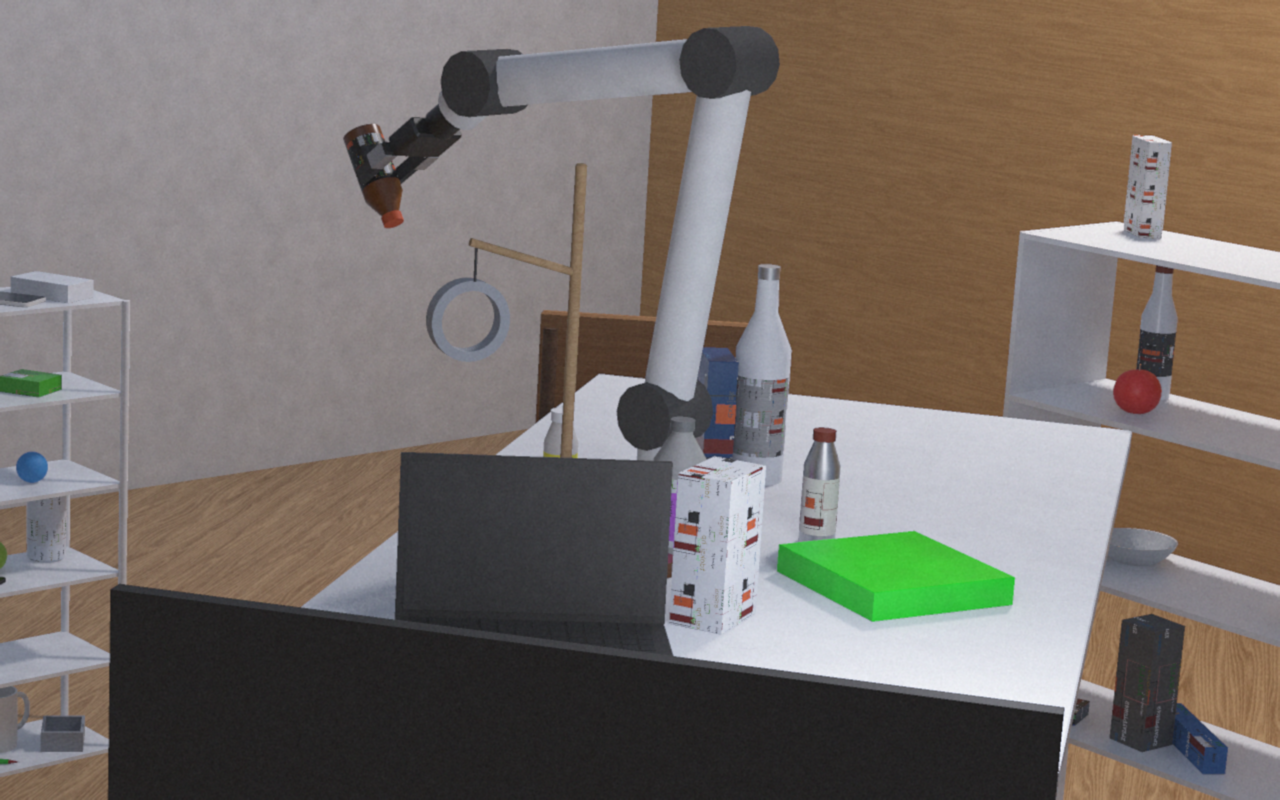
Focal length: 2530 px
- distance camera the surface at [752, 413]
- 3.48 m.
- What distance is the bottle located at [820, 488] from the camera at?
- 3.20 m.
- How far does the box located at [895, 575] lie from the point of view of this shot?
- 2.98 m.
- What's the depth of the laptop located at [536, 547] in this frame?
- 2.80 m.
